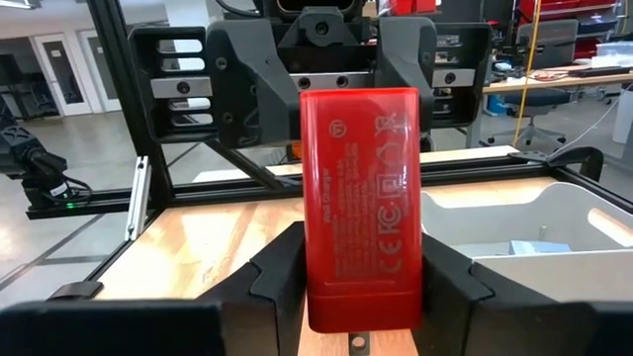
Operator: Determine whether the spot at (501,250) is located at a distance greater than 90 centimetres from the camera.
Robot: No
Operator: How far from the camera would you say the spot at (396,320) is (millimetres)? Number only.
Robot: 78
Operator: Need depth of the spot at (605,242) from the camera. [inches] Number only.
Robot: 12.8
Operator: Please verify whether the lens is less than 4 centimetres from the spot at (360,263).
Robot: No
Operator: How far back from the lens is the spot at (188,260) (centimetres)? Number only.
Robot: 44.4
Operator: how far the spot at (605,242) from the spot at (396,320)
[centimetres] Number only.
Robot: 37.4
